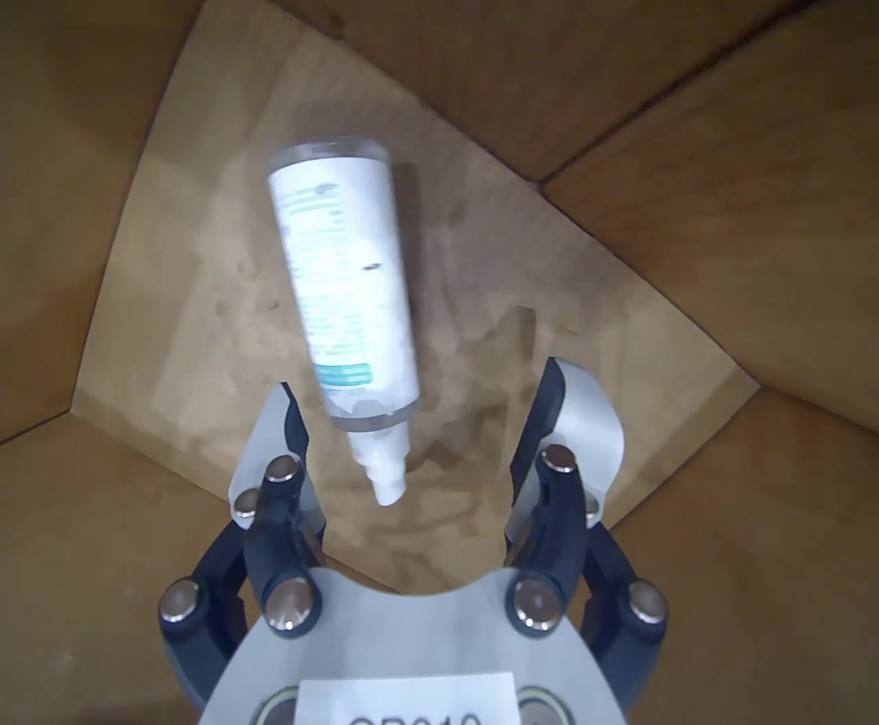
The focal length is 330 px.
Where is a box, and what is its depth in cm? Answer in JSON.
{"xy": [687, 102], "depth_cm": 5.3}
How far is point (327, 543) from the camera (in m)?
0.195
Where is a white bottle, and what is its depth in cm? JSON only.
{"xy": [343, 274], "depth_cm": 9.9}
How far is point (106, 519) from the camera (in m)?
0.151
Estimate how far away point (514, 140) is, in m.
0.106
